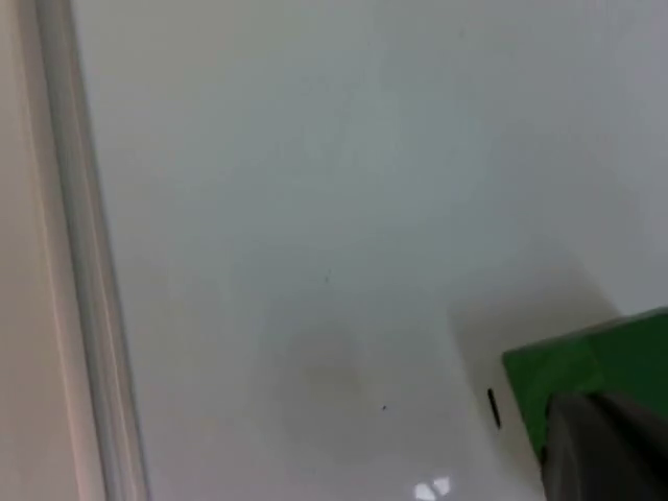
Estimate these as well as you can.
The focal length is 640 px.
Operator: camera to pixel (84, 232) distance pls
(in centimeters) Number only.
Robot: 19.2
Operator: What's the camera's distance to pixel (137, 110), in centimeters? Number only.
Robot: 20.7
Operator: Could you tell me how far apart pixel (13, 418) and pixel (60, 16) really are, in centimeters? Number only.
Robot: 12.9
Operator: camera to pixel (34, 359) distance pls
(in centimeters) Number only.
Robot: 17.9
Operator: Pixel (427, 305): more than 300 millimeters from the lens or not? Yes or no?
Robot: No
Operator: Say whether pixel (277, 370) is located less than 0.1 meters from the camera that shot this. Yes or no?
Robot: No
